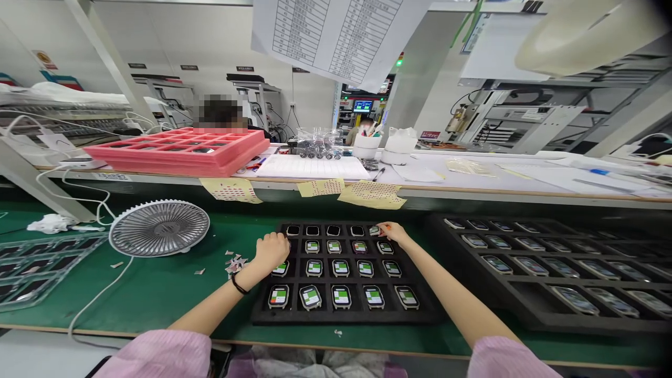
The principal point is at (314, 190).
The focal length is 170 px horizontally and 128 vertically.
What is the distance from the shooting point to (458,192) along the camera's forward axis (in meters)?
0.44

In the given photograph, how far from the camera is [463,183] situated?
46.2 cm

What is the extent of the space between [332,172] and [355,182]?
78mm

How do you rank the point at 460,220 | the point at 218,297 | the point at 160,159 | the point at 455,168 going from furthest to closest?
the point at 455,168 → the point at 460,220 → the point at 160,159 → the point at 218,297

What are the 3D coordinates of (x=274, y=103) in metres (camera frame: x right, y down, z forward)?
(-0.693, -1.982, 2.871)

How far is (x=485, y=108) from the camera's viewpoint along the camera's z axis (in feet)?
3.42

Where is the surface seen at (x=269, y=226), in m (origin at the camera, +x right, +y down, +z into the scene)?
(-0.149, 0.159, 0.550)

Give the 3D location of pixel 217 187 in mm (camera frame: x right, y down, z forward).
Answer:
(-275, -10, 474)

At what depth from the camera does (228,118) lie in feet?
4.15

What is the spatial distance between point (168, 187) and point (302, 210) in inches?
31.21

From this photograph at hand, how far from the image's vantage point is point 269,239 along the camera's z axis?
0.41 metres

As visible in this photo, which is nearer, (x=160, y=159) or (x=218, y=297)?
(x=218, y=297)

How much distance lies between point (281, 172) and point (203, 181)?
215 millimetres

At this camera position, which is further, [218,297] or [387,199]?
[387,199]

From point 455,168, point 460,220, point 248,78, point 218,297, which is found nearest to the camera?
point 218,297

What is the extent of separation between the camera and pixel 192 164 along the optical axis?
1.302 ft

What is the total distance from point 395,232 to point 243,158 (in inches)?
19.86

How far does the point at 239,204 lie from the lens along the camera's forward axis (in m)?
0.69

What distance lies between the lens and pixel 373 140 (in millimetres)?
575

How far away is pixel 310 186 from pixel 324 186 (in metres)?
0.04

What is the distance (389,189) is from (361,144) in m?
0.26

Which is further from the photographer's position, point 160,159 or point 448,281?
point 160,159

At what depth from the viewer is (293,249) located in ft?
1.48
